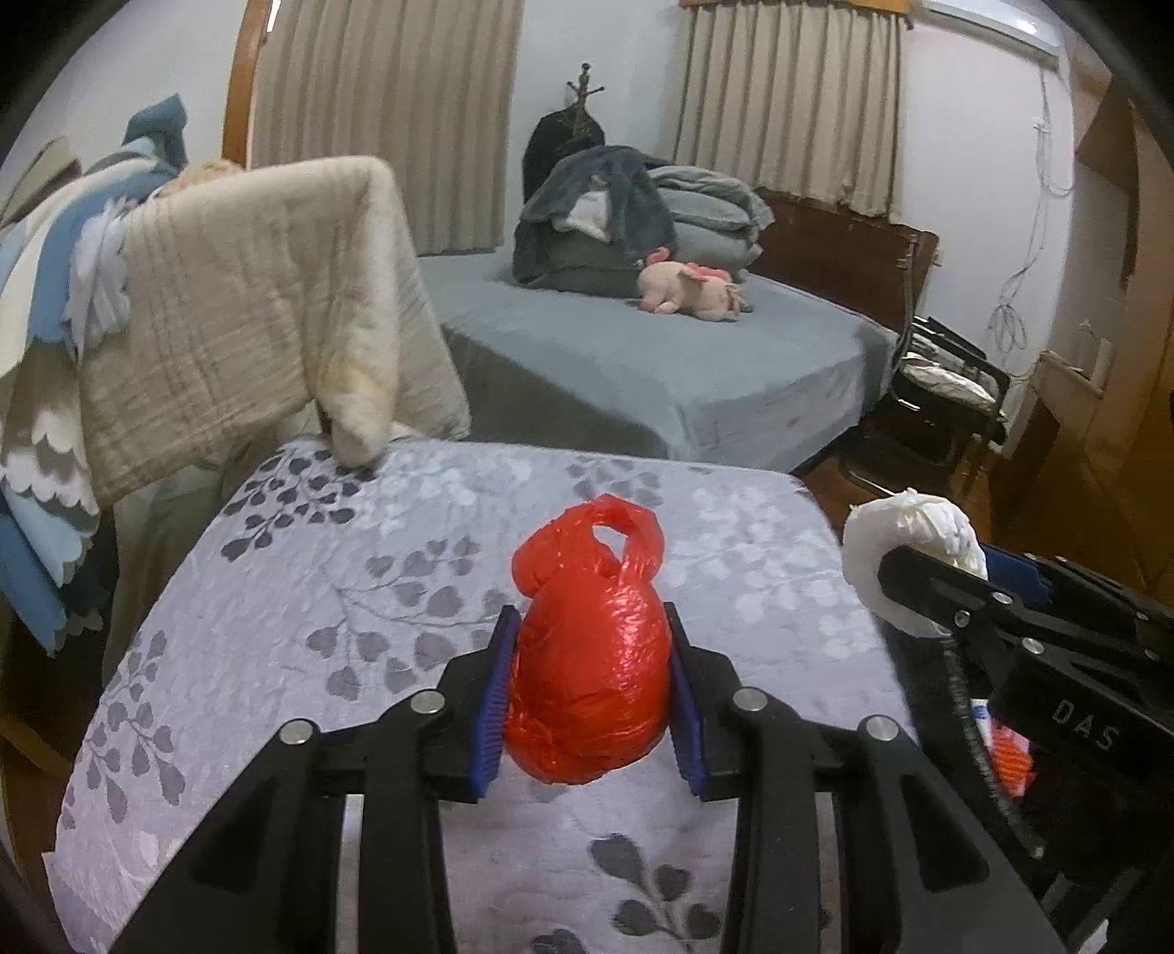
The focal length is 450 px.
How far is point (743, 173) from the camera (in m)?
1.99
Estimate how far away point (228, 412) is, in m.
0.34
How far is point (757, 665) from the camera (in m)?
0.27
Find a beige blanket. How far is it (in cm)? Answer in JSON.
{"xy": [275, 289], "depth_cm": 31.9}
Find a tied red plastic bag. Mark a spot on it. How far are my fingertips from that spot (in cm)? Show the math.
Where the fingertips would meet: pixel (585, 617), depth ≈ 13.1 cm
Tied red plastic bag: pixel (588, 690), depth ≈ 8.6 cm
Ahead = object depth - fingertip depth = 8.6 - 13.1 = -4.5 cm
Right of the fingertips ≈ 0.1 cm
Down from the fingertips ≈ 0.4 cm
Distance = √(ahead² + right² + down²) = √((-4.5)² + 0.1² + 0.4²) = 4.5 cm
